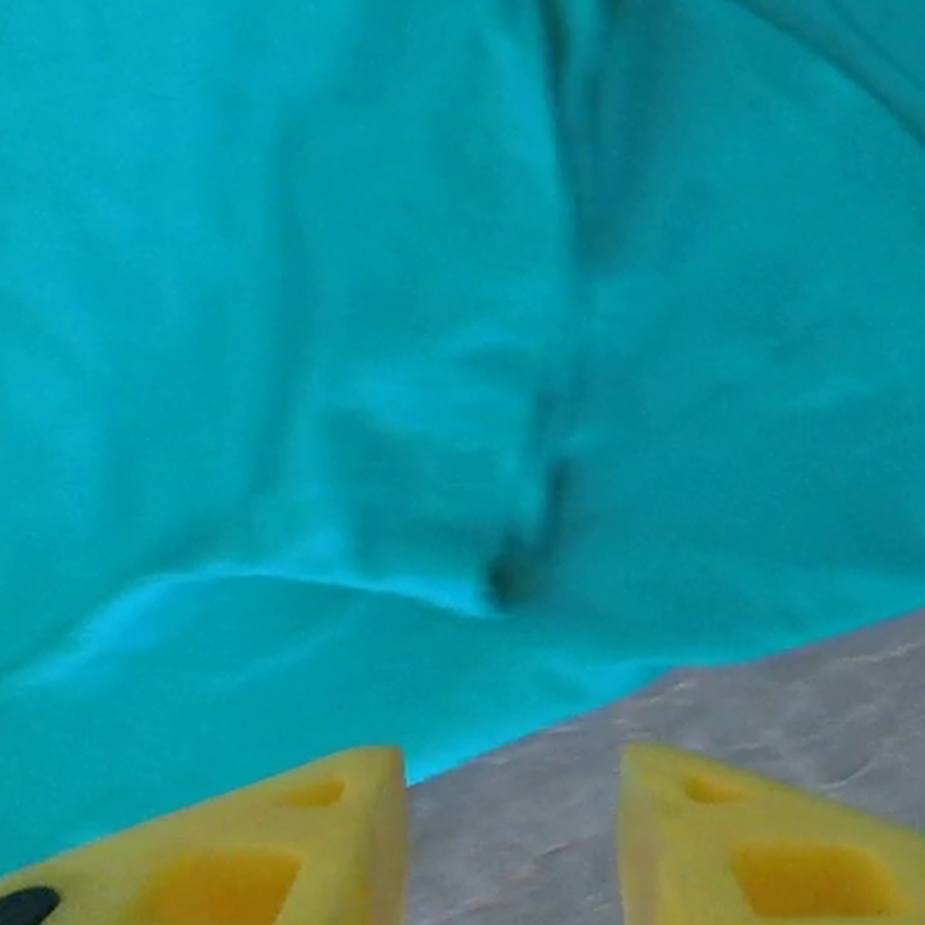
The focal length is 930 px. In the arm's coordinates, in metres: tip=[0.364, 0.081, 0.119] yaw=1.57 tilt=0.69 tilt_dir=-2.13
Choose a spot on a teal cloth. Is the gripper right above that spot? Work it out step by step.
Teal cloth: pixel (412, 315)
Going straight down, the gripper lands at: (794, 589)
Error right in the image ≈ -0.088 m
Error up in the image ≈ 0.050 m
Image right, in the arm's axes = (cos(yaw), sin(yaw)) = (cos(1.57), sin(1.57)) = (0.001, 1.000)
Image up, in the arm's axes = (-sin(yaw), cos(yaw)) = (-1.000, 0.001)
Move = error right * image right + error up * image up = -0.088 * (0.001, 1.000) + 0.050 * (-1.000, 0.001) = (-0.050, -0.088) m
New position = tip + move = (0.364, 0.081) + (-0.050, -0.088) = (0.314, -0.007) m
Distance to move = sqrt((-0.050)^2 + (-0.088)^2) = 0.101 m
Lined up (within 0.02 m)? 0.101 >= 0.02, so no
